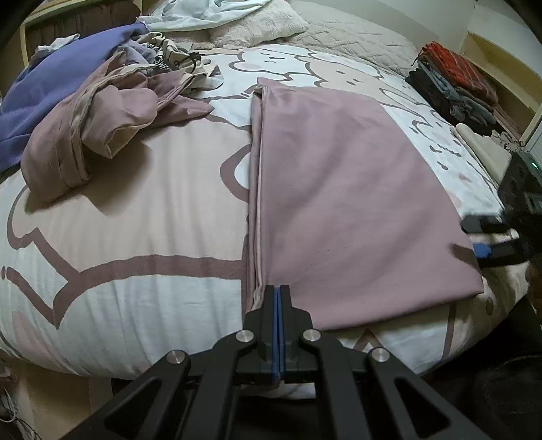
### how far the point at (329,274) from the point at (141,133)
Measure in centimetres. Number only.
21.7

### Would you say the point at (111,155) or the point at (305,168) is farther from the camera?
point at (305,168)

### I'd like the distance from the camera to the point at (329,274). Measure in centimetres. Number only.
12.7

